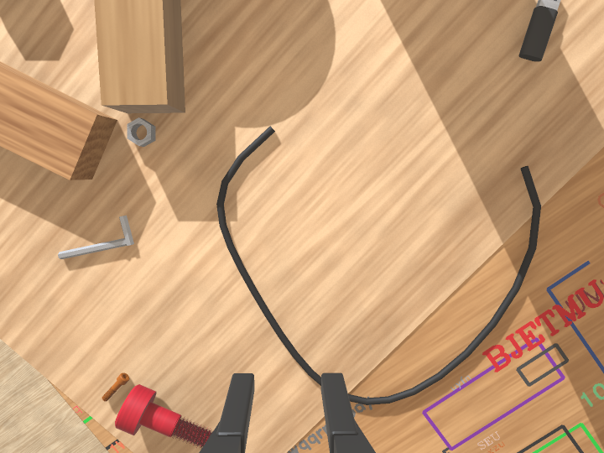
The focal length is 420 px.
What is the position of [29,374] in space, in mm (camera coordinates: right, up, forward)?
(-866, -471, 1326)

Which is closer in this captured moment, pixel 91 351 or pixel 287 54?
pixel 287 54

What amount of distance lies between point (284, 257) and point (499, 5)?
0.215m

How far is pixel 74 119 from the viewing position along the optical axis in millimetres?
256

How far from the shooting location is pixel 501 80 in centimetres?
27.2

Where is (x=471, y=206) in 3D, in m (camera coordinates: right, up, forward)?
(0.115, 0.013, 0.283)

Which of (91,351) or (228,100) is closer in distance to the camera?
(228,100)

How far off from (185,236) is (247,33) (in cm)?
14.2

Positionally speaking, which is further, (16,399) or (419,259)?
(16,399)

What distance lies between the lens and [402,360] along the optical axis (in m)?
0.300

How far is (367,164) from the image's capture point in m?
0.281

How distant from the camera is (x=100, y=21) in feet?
0.789

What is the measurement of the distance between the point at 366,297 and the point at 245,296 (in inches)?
3.36

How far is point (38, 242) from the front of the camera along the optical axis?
29.4 cm

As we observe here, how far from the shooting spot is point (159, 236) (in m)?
0.292

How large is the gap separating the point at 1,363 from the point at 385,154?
5.026 feet

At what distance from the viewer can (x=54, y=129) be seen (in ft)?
0.844
